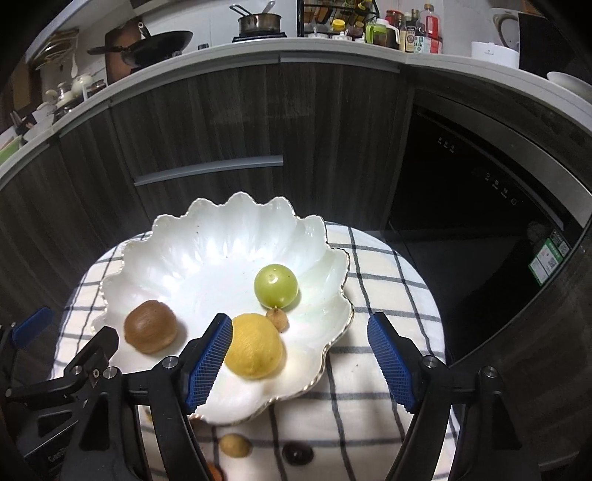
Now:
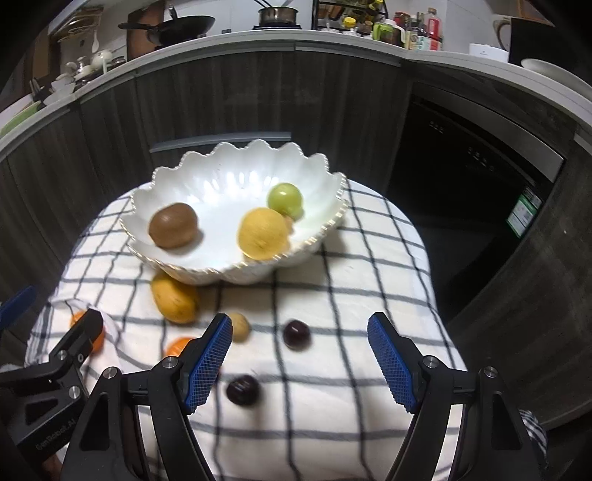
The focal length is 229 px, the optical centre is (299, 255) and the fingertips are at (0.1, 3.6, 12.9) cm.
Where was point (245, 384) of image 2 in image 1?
out of view
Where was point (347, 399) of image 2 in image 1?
out of view
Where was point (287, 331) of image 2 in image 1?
[288, 453]
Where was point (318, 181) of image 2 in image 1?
[315, 250]
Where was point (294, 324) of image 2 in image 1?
[295, 448]
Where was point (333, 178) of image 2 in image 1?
[333, 253]
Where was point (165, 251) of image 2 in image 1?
[146, 355]
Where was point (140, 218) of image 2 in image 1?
[114, 314]
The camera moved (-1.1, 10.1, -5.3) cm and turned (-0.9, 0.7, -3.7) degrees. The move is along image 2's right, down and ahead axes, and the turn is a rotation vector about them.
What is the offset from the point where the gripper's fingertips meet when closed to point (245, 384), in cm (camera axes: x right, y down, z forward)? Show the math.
Match in image 1: out of view, so can't triangulate
Depth ≈ 15.7 cm
Right of the camera ≈ -4.3 cm
Down from the camera ≈ 10.3 cm
From the fingertips = (right, down, depth) - fingertips = (-4.3, 10.3, 15.7) - (0.1, 3.6, 12.9) = (-4.4, 6.7, 2.8) cm
Would closing now pinch that exact spot? no
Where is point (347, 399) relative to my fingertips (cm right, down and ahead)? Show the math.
Match in image 1: out of view, so can't triangulate
Depth ≈ 16.8 cm
Right of the camera ≈ 4.2 cm
Down from the camera ≈ 12.7 cm
From the fingertips = (right, down, depth) - fingertips = (4.2, 12.7, 16.8) - (0.1, 3.6, 12.9) = (4.1, 9.1, 3.9) cm
Would closing now pinch that exact spot? no
